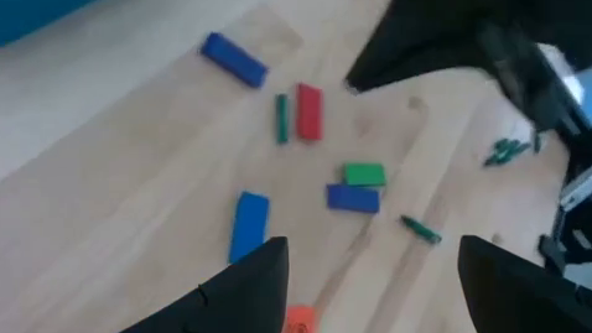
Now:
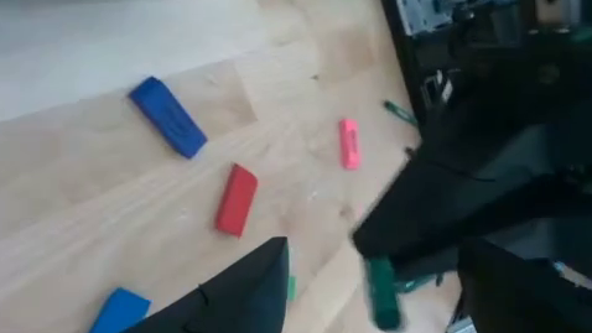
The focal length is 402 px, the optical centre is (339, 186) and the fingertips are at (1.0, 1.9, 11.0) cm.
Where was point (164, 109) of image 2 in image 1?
[231, 55]
